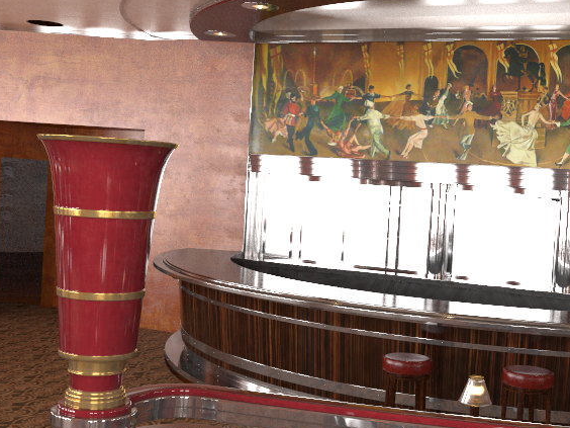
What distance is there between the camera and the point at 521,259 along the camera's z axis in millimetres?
9403

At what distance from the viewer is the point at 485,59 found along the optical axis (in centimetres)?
939

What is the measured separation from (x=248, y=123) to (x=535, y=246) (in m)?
3.71

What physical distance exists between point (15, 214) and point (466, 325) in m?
16.1

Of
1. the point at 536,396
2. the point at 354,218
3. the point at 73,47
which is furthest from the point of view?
the point at 73,47

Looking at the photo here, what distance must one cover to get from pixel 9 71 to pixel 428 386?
714cm

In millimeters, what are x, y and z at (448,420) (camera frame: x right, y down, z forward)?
(476, 602, 2592)

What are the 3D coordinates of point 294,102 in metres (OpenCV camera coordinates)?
(0.12, -1.31, 10.56)

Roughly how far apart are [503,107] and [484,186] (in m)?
0.89

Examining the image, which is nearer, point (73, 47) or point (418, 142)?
point (418, 142)

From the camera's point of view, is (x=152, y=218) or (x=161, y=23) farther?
(x=161, y=23)

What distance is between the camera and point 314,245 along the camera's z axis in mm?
10667

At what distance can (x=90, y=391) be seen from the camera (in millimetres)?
2570

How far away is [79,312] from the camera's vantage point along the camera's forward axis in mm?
2523

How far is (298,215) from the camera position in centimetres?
1078

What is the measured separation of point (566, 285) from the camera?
898 cm

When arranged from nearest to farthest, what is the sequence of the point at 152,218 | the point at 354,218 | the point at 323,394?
the point at 152,218
the point at 323,394
the point at 354,218

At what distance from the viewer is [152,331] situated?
36.4 feet

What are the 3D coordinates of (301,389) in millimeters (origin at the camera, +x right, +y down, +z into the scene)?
(139, 1418, 7303)

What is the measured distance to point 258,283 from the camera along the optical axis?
301 inches

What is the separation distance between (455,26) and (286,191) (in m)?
2.85

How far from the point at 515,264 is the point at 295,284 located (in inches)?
116

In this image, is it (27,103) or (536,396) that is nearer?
(536,396)
